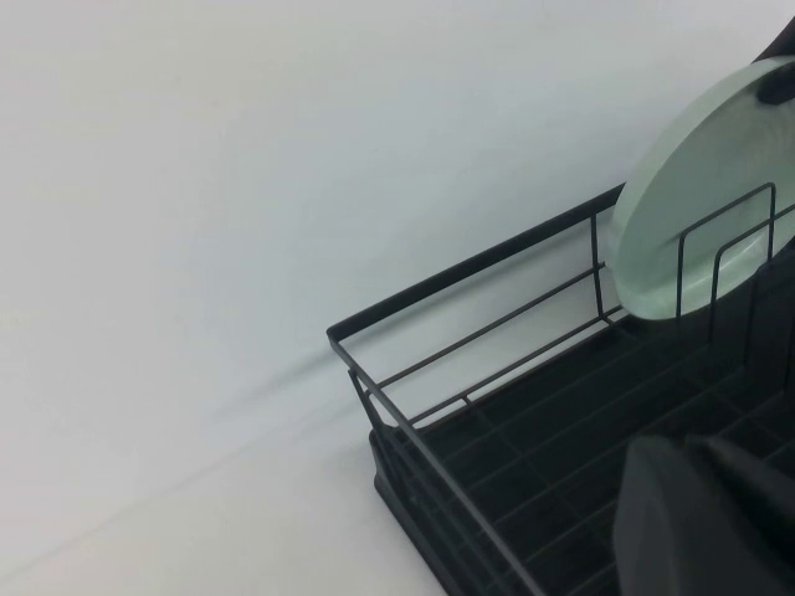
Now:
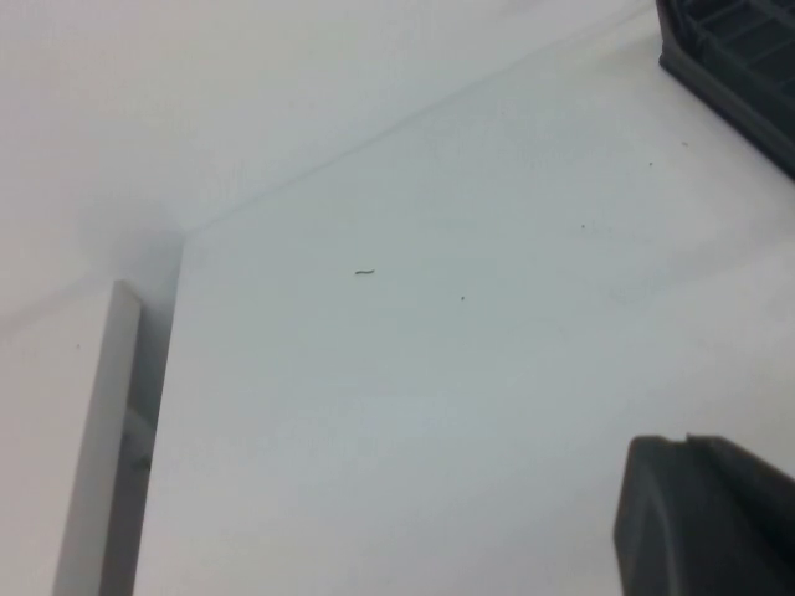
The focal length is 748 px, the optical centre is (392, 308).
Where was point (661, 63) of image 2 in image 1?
[376, 486]
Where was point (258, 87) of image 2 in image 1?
out of view
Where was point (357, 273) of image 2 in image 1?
out of view
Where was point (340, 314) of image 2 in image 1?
out of view
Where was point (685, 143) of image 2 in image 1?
out of view
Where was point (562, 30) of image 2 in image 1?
[281, 423]
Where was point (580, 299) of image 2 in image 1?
out of view
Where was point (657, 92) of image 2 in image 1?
[373, 522]
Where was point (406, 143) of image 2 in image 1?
[119, 548]
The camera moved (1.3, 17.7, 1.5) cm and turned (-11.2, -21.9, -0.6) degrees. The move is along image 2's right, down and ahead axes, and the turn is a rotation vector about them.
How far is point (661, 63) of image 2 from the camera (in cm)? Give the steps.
Match in image 1: (376, 486)
Lens distortion: small
Without the rotation = (376, 486) rotated by (11.2, 21.9, 0.6) degrees = (670, 343)
Shift in y = 343 - 63 = 280 px
Pixels from centre = 343 - 308 = 35 px
Depth = (focal length × move down - pixels from centre × move ahead) / shift = (748 × 17.7 - 35 × 1.5) / 280 = (13239.6 - 52.5) / 280 = 13187.1 / 280 = 47.1 cm
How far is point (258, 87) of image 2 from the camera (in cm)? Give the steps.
Match in image 1: out of view, so can't triangulate
Depth by eye ≈ 53.2 cm
